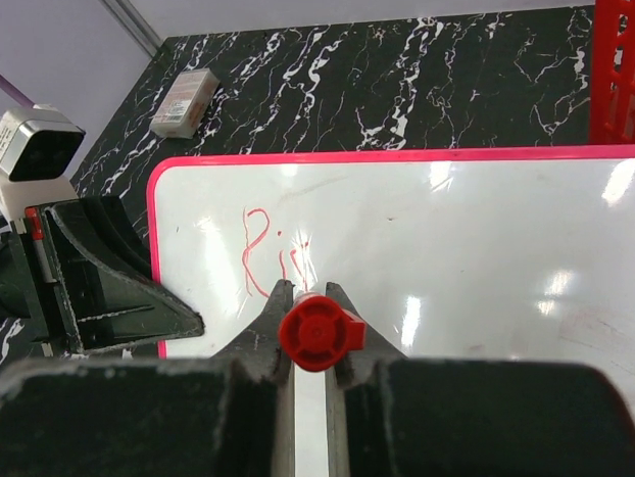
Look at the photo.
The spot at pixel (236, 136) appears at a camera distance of 54.9 centimeters.
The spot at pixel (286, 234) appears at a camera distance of 23.2 centimeters.
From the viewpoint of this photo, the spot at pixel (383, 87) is 48.9 centimeters away.
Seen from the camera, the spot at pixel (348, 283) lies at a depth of 22.1 centimeters.
